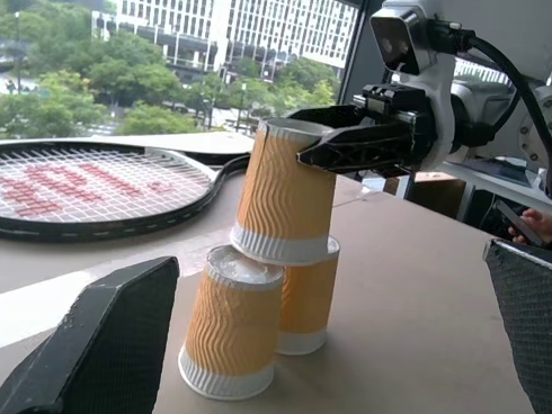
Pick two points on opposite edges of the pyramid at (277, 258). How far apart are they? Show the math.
Real size ≈ 19.0 cm
Endpoints: (237, 398), (316, 124)
Apparent size = √((316 - 237)² + (398 - 124)²) = 285 px
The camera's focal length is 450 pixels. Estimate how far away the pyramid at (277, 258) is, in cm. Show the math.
Distance from the camera = focal length × real size / apparent size = 450 × 19.0 / 285 = 30.0 cm
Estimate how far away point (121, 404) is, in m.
0.071
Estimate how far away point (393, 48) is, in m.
0.318
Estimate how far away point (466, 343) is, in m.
0.415
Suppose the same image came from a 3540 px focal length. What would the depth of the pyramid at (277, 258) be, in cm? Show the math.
Distance from the camera = focal length × real size / apparent size = 3540 × 19.0 / 285 = 236.0 cm
